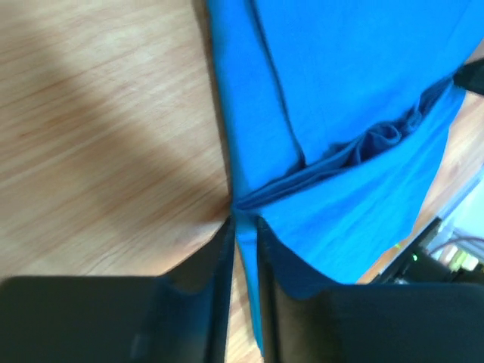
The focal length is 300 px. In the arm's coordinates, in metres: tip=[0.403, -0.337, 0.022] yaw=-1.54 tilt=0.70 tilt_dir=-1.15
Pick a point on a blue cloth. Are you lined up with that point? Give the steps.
Blue cloth: at (342, 101)
Going straight down, the gripper lands at: (243, 222)
Offset right in the picture ≈ 0.062 m
Offset up in the picture ≈ 0.051 m
Picture right, in the arm's axes = (cos(yaw), sin(yaw)) = (cos(-1.54), sin(-1.54)) = (0.031, -1.000)
Picture up, in the arm's axes = (-sin(yaw), cos(yaw)) = (1.000, 0.031)
Move = offset right * picture right + offset up * picture up = 0.062 * (0.031, -1.000) + 0.051 * (1.000, 0.031) = (0.053, -0.060) m
Goal = tip + move = (0.403, -0.337) + (0.053, -0.060) = (0.456, -0.397) m
Distance to move = sqrt(0.053^2 + (-0.060)^2) = 0.080 m
Lined up (within 0.02 m)? 0.080 >= 0.02, so no
